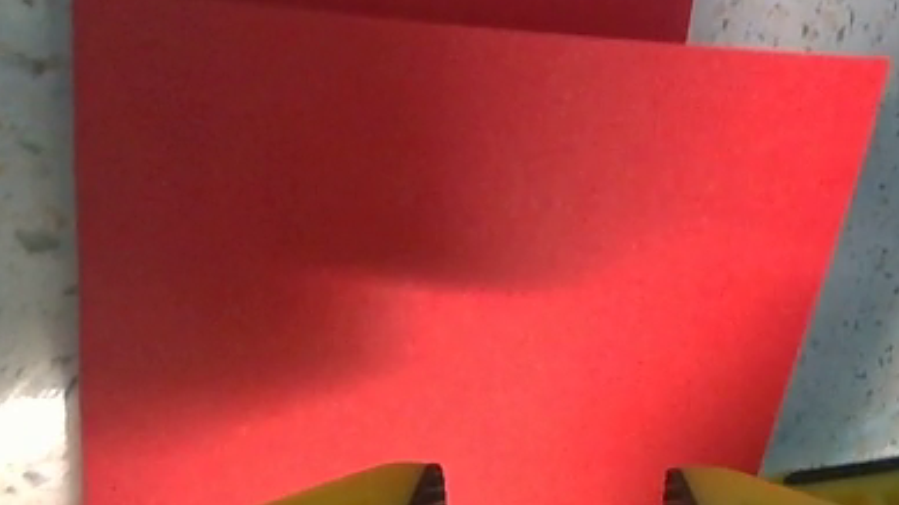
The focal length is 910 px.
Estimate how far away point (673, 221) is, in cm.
12.1
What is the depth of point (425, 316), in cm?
11.3
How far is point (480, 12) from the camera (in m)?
0.120
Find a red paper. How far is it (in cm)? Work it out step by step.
Position in the image: (513, 258)
Opposite edges: (81, 348), (788, 368)
Size in the image = sqrt((788 - 81)^2 + (368 - 348)^2) = 707 px
Real size: about 9.6 cm
Distance = focal length * real size / size in the image = 910 * 9.6 / 707 = 12.4 cm
